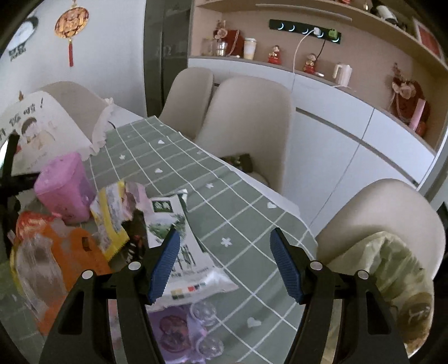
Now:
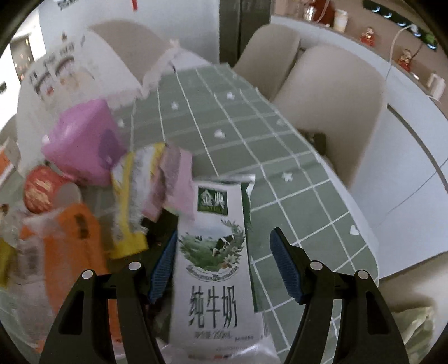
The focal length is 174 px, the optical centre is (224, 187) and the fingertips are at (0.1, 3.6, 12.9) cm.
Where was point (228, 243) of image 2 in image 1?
[176, 225]
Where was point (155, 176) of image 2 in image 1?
[124, 198]
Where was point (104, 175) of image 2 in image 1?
[85, 210]
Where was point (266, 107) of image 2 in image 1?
[189, 143]
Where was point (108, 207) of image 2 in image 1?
[93, 233]
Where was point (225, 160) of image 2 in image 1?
[165, 185]
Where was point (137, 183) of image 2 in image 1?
[113, 206]
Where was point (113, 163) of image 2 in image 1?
[90, 201]
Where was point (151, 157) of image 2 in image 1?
[117, 189]
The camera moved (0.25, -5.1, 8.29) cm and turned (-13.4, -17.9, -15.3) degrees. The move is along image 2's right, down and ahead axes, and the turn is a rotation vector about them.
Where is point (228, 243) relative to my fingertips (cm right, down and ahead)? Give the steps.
Same point in image 1: (176, 225)
Lens distortion: small
Corrected for the turn = (176, 225) rotated by (13.4, 17.9, 15.3) degrees = (229, 177)
Disparity in y = 177 - 243 = -66 px
Pixels from centre = 177 - 187 = -10 px
Depth = (focal length × move down - pixels from centre × move ahead) / disparity = (174 × (-5.1) - (-10) × 8.29) / (-66) = (-887.4 - (-82.9)) / (-66) = -804.5 / (-66) = 12.2 cm
Right of the camera = (x - centre x) × depth / focal length = (228 - 224) × 12.2 / 174 = 0.3 cm
Down from the camera = (y - centre y) × depth / focal length = (243 - 187) × 12.2 / 174 = 3.9 cm
Offset = (right, down, depth) - fingertips = (0.3, 3.9, 12.2) - (0.1, 3.6, 12.9) = (0.2, 0.3, -0.7) cm
Between the fingers? yes
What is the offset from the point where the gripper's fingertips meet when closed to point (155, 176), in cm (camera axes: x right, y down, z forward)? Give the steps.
Same point in image 1: (124, 198)
Lens distortion: too large to triangulate
Depth ≈ 13.7 cm
Right of the camera ≈ -5.8 cm
Down from the camera ≈ -0.9 cm
Offset = (right, down, depth) - fingertips = (-5.8, -0.9, 13.7) - (0.1, 3.6, 12.9) = (-5.9, -4.5, 0.8) cm
Between the fingers? no
